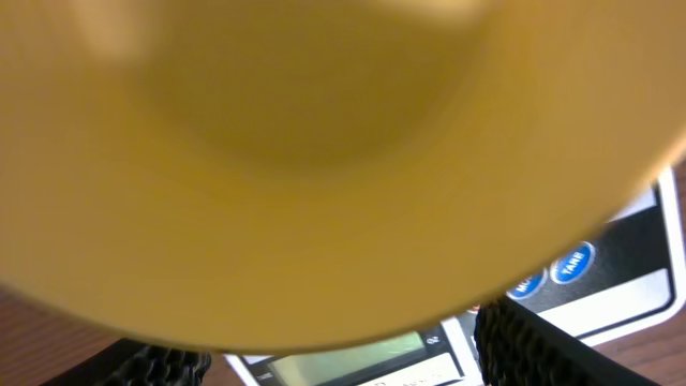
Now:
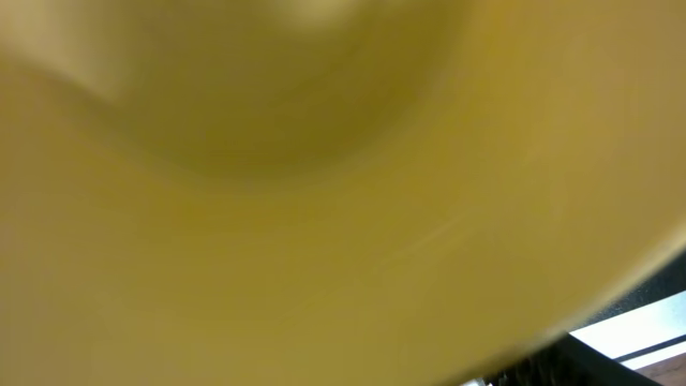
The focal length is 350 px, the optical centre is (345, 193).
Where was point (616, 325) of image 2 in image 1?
[587, 304]
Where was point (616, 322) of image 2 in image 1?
[587, 302]
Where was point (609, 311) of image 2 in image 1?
[581, 293]
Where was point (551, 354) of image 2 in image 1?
on the gripper
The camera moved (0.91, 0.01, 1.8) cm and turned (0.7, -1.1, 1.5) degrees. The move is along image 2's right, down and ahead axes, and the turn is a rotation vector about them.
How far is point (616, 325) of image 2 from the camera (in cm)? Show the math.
Match in image 1: (587, 304)
Lens distortion: small
With the camera's turn undone = (587, 304) rotated by (-0.7, 1.1, -1.5) degrees = (601, 304)
Shift in y = 304 - 325 = -21 px
Pixels from centre = 304 - 193 = 111 px
Depth = (focal length · move down - pixels from centre · move ahead) / shift = (350 · 0.01 - 111 · 1.8) / (-21) = (3.5 - 199.8) / (-21) = -196.3 / (-21) = 9.3 cm
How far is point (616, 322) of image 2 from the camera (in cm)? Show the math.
Match in image 1: (587, 302)
Lens distortion: small
With the camera's turn undone = (587, 302) rotated by (-0.7, 1.1, -1.5) degrees = (601, 302)
Shift in y = 302 - 322 = -20 px
Pixels from centre = 302 - 193 = 109 px
Depth = (focal length · move down - pixels from centre · move ahead) / shift = (350 · 0.01 - 109 · 1.8) / (-20) = (3.5 - 196.2) / (-20) = -192.7 / (-20) = 9.6 cm
